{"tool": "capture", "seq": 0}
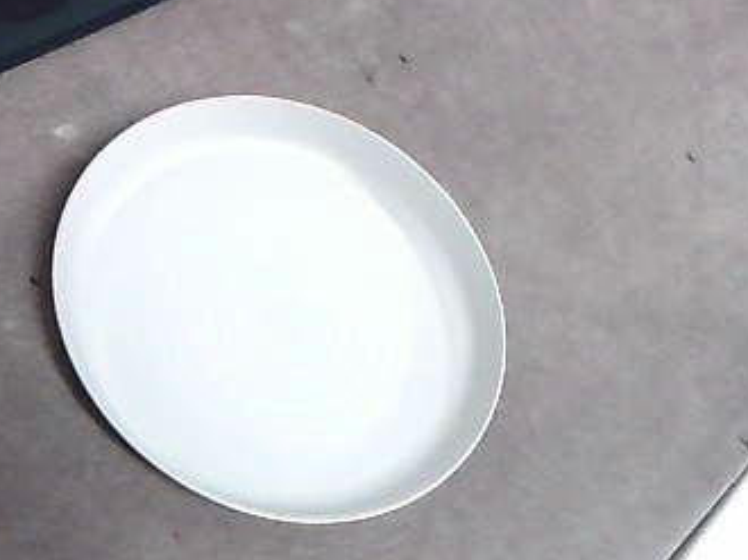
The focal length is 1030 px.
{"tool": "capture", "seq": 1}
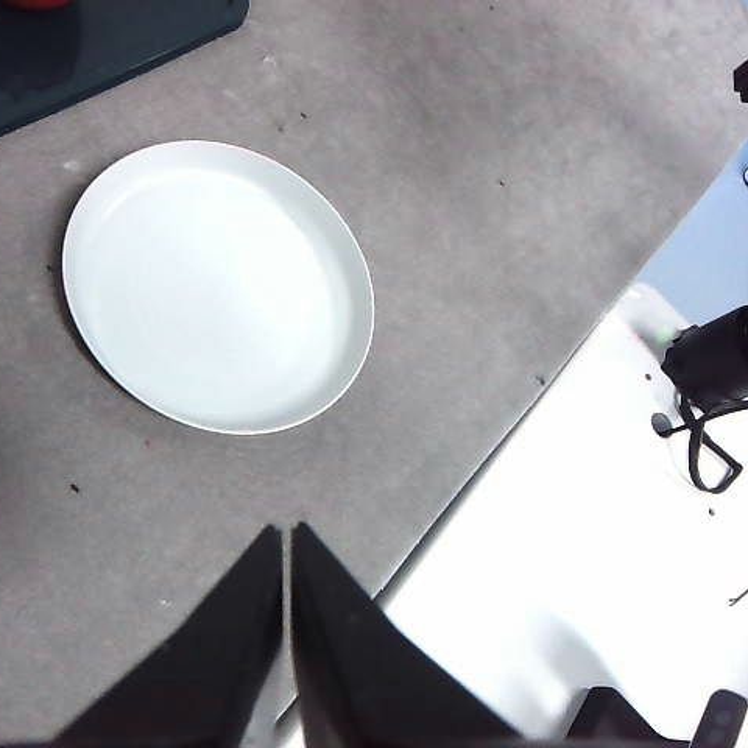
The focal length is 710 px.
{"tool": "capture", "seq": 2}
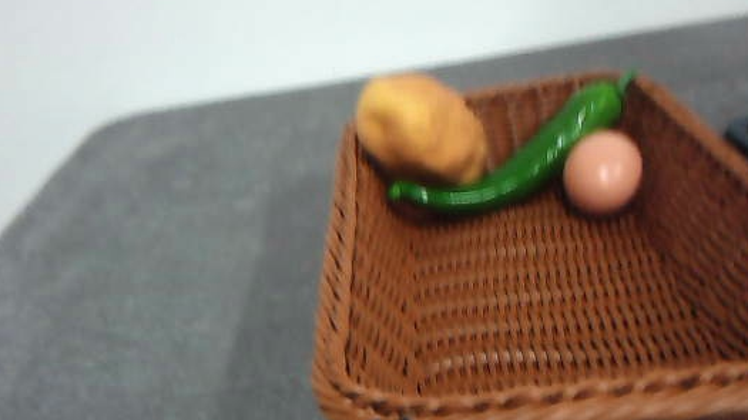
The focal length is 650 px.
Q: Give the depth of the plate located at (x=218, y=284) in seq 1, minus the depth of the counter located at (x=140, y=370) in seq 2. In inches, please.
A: 3.5 inches.
